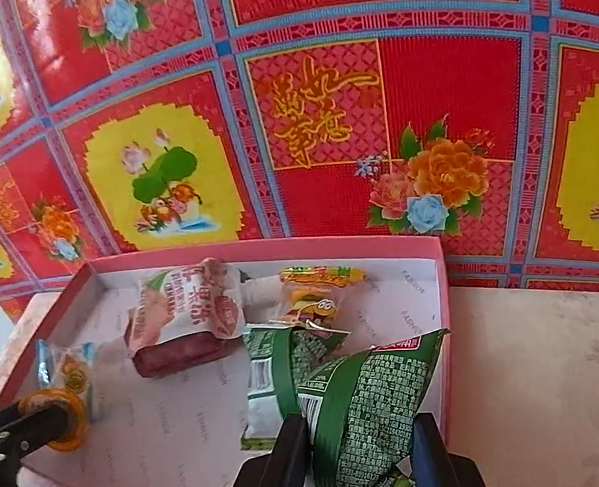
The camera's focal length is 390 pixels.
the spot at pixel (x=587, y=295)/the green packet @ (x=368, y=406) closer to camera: The green packet @ (x=368, y=406)
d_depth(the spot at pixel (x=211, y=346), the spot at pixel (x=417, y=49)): 0.055 metres
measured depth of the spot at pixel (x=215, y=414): 0.189 metres
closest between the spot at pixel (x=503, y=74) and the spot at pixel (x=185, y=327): The spot at pixel (x=503, y=74)
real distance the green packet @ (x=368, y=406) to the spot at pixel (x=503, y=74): 0.154 metres
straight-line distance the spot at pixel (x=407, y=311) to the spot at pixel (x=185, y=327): 0.124 metres
